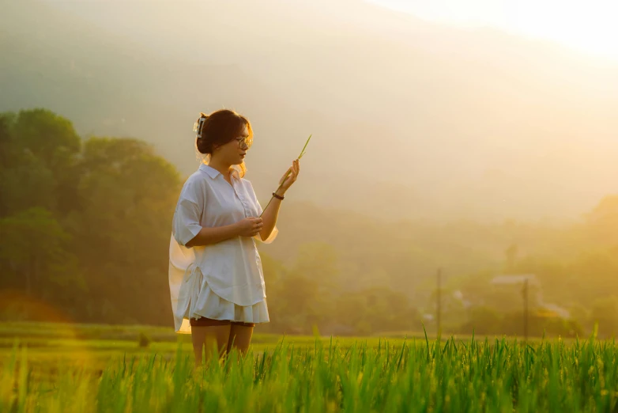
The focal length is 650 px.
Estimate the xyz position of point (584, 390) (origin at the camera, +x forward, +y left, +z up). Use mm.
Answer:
(3338, -1409, -940)

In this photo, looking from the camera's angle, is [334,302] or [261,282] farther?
[334,302]

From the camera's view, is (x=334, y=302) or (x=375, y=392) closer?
(x=375, y=392)

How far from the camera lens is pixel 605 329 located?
204 feet

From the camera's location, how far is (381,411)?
2461mm

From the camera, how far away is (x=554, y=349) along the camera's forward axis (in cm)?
388

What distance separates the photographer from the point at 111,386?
2.82m

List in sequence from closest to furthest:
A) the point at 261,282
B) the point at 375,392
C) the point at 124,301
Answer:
1. the point at 375,392
2. the point at 261,282
3. the point at 124,301

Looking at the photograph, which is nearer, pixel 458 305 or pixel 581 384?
pixel 581 384

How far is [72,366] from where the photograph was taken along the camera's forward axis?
2736 mm

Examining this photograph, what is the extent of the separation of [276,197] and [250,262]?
1.48 ft

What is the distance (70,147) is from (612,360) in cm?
4222

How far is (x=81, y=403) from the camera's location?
7.27 ft

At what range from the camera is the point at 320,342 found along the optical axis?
3088 millimetres

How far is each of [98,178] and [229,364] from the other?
36.7 meters

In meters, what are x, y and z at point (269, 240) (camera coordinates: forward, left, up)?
(4.41, 0.26, -0.23)

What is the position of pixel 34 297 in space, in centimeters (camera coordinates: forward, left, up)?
(3578, 1506, -501)

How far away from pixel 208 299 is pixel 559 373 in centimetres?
202

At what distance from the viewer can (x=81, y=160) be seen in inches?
1646

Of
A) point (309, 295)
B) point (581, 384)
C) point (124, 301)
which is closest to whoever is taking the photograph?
point (581, 384)

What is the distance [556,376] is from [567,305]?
7268 cm

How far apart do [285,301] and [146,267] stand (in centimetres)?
2005

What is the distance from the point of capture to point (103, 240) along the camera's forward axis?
35906 mm
